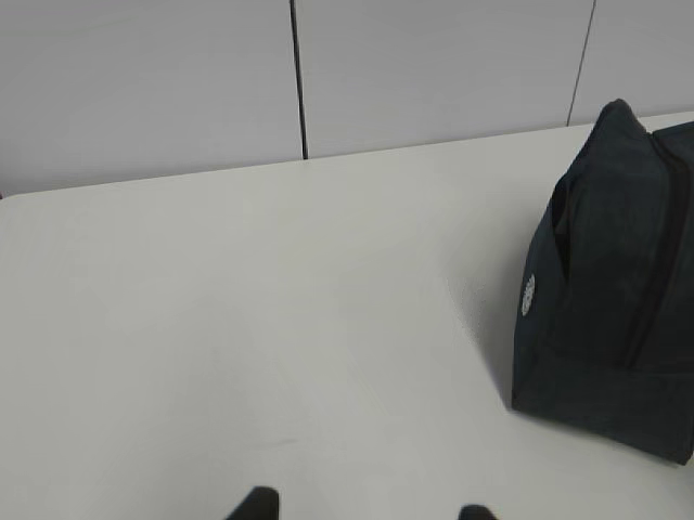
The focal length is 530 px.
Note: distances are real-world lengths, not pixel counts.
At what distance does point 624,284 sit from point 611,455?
0.14 meters

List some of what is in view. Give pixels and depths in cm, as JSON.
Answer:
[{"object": "table", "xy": [271, 325], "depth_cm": 48.5}]

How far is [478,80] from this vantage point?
715 mm

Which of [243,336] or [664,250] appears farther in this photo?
[243,336]

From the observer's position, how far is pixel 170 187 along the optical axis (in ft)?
2.19

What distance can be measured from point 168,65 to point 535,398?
0.52m

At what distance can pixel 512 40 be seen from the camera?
689 mm

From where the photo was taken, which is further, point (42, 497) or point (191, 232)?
point (191, 232)

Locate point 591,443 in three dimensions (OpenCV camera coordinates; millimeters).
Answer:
(176, 145, 387)

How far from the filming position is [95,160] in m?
0.67

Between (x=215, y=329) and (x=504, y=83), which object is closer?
(x=215, y=329)

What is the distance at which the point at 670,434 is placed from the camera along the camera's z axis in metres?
0.36

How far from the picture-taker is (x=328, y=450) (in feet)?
1.29

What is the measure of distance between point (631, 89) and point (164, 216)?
2.154 feet

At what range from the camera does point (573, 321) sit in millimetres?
346

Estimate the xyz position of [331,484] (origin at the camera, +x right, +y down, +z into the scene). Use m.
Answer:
(-0.011, 0.168, 0.372)

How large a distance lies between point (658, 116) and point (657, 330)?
0.57 meters

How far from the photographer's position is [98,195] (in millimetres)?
659
